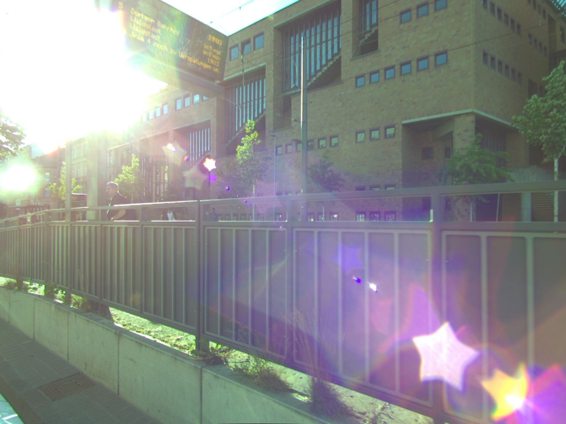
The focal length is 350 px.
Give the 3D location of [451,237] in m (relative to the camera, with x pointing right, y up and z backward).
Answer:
(6.06, -0.92, -13.18)

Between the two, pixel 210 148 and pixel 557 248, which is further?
pixel 210 148

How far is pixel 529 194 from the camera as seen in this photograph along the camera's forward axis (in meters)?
26.5

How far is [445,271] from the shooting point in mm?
9391

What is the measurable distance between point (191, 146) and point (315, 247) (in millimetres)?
35048

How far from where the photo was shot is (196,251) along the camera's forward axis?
50.2 feet

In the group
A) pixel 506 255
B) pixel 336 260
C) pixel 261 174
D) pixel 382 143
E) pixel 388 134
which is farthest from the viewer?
pixel 388 134

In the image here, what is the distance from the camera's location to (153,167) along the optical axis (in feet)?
150

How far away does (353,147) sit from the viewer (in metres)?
29.1

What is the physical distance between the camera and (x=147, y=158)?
5085 cm

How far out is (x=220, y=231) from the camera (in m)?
20.4

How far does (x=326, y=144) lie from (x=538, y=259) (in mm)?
22510

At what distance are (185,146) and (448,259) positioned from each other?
3973 centimetres

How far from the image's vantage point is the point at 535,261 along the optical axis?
9275mm

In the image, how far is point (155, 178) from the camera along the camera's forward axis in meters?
45.5

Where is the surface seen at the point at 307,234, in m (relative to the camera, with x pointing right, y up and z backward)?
(1.12, -1.01, -16.48)

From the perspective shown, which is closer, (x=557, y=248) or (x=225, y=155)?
(x=557, y=248)

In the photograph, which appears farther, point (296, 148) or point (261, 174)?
point (296, 148)

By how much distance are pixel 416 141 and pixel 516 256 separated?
68.5 feet

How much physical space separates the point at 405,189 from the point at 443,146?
16.8ft

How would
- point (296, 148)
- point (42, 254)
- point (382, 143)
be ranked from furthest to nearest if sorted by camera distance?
1. point (296, 148)
2. point (382, 143)
3. point (42, 254)

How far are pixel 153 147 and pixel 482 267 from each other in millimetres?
47534

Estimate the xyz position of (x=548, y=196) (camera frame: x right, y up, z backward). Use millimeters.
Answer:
(19577, 1099, -27442)
